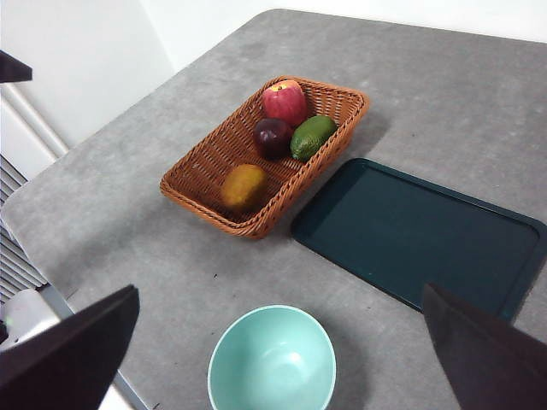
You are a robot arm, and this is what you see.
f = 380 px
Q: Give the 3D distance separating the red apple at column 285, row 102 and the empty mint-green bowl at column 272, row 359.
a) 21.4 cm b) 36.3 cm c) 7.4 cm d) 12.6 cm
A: b)
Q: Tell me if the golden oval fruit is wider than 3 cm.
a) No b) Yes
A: b)
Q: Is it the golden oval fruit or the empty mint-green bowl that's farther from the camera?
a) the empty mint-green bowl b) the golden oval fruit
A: b)
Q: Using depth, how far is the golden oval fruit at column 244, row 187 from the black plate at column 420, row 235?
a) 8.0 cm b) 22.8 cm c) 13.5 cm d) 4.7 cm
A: b)
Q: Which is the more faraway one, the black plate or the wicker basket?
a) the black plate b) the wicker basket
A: b)
